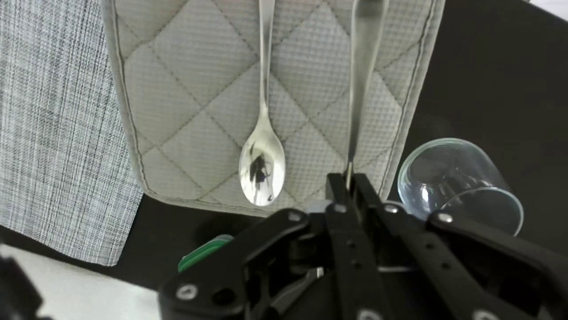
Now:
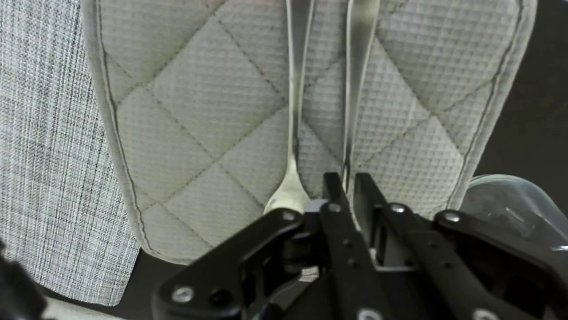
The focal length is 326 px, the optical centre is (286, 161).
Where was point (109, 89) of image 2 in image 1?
[118, 45]
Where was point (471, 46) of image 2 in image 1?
[400, 13]
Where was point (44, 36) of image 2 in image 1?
[58, 13]
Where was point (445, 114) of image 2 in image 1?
[384, 70]
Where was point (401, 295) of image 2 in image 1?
on the gripper
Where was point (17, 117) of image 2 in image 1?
[31, 86]
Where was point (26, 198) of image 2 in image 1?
[35, 162]
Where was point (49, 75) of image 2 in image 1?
[61, 48]
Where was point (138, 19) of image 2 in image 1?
out of view
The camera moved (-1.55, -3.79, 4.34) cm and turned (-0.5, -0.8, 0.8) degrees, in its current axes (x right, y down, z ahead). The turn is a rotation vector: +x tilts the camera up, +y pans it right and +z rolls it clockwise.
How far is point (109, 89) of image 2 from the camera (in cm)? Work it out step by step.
Same point in image 1: (118, 45)
Lens distortion: small
With the camera's turn undone = (118, 45) rotated by (0.5, 0.8, -0.8) degrees = (122, 45)
Parallax in y = 45 - 89 = -44 px
Pixels from centre = 45 - 161 = -116 px
Depth = (focal length * move down - pixels from centre * move ahead) / parallax = (326 * (-3.79) - (-116) * 4.34) / (-44) = (-1235.54 - (-503.44)) / (-44) = -732.1 / (-44) = 16.6 cm
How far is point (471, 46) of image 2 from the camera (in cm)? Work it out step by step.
Same point in image 1: (400, 13)
Lens distortion: small
With the camera's turn undone = (400, 13) rotated by (0.5, 0.8, -0.8) degrees = (403, 7)
Parallax in x = 403 - 471 = -68 px
Pixels from centre = 403 - 286 = 117 px
Depth = (focal length * move right - pixels from centre * move ahead) / parallax = (326 * (-1.55) - 117 * 4.34) / (-68) = (-505.3 - 507.78) / (-68) = -1013.08 / (-68) = 14.9 cm
